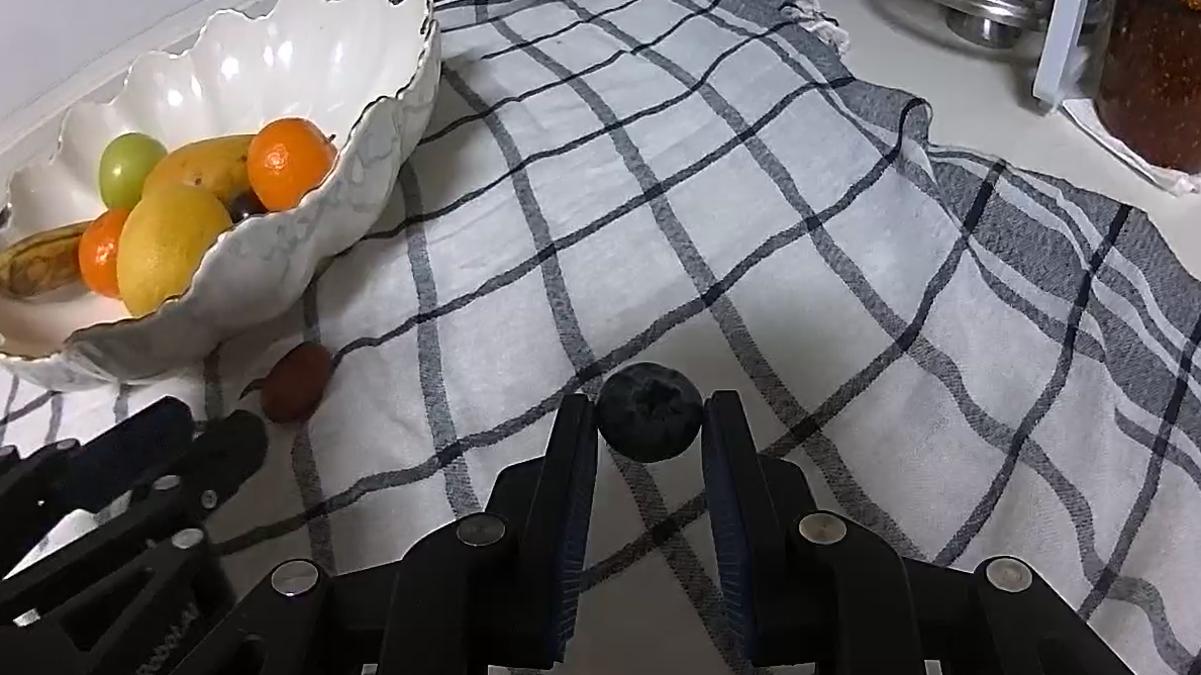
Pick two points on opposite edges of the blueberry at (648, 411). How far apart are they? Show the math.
Physical span ≈ 2.0 cm
Endpoints: (627, 458), (668, 368)
Apparent span = √((668 − 627)² + (458 − 368)²) = 99 px
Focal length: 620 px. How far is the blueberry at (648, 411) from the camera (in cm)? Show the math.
Depth = focal length × physical span / apparent span = 620 × 2.0 / 99 = 12.5 cm
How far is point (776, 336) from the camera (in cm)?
20.6
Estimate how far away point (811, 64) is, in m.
0.312
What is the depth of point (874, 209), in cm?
24.0
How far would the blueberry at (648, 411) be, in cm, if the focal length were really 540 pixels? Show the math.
Depth = focal length × physical span / apparent span = 540 × 2.0 / 99 = 10.9 cm
